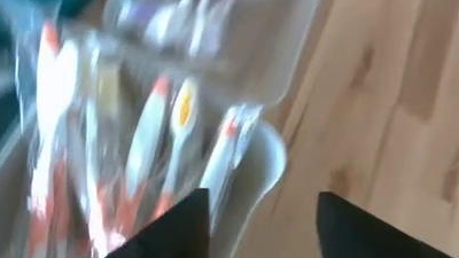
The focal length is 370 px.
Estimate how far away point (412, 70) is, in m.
0.360
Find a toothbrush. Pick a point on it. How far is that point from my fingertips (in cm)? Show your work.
Where the fingertips would meet: pixel (265, 213), depth ~ 11.0 cm
Toothbrush: pixel (150, 126), depth ~ 20.1 cm
Forward = object depth - fingertip depth = 20.1 - 11.0 = 9.1 cm
Right of the fingertips ~ -5.3 cm
Down from the fingertips ~ -3.1 cm
Distance = sqrt(forward**2 + right**2 + down**2) = sqrt(9.1**2 + (-5.3)**2 + (-3.1)**2) = 11.0 cm
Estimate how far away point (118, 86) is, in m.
0.206
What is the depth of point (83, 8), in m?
0.265
